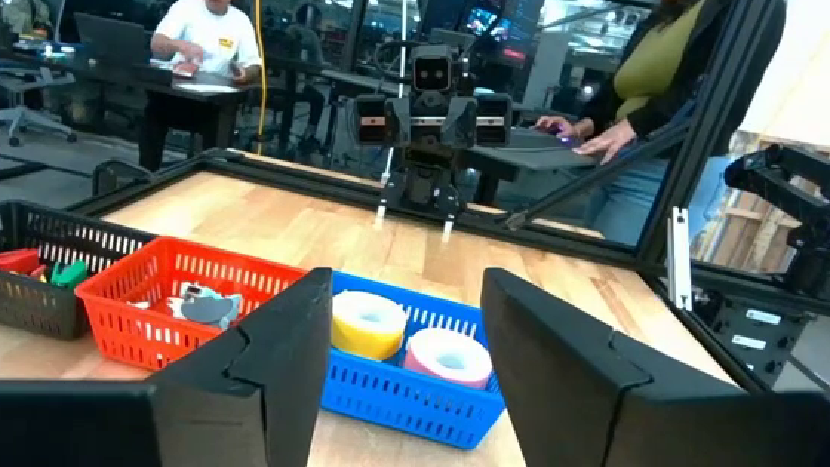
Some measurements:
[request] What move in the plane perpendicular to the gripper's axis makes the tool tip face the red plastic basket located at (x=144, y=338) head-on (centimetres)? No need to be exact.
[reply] 16 centimeters left, 14 centimeters down
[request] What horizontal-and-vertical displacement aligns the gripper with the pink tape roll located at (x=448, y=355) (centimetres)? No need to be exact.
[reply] 5 centimeters right, 16 centimeters down
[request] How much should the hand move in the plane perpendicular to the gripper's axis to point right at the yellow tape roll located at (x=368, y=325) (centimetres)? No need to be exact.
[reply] 1 centimeter left, 15 centimeters down
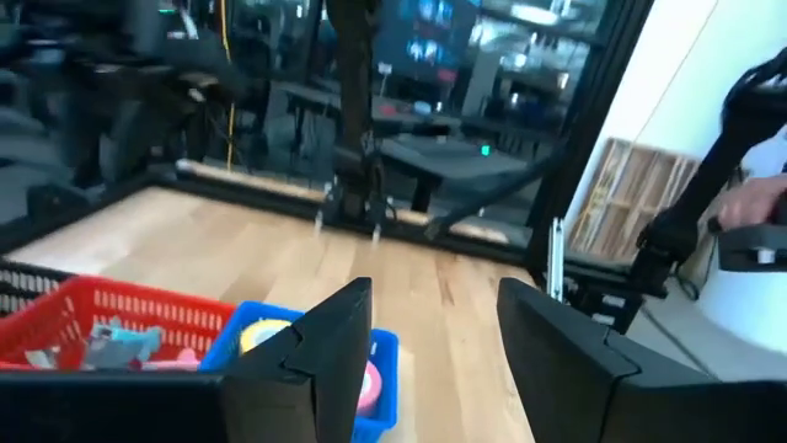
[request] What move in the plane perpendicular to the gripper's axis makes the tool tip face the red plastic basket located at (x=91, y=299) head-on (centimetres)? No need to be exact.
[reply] 29 centimeters left, 13 centimeters down
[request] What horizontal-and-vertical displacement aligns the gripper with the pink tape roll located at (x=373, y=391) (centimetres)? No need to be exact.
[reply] 3 centimeters left, 18 centimeters down
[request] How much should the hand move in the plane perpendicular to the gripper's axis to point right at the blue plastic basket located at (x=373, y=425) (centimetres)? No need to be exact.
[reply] 3 centimeters left, 18 centimeters down
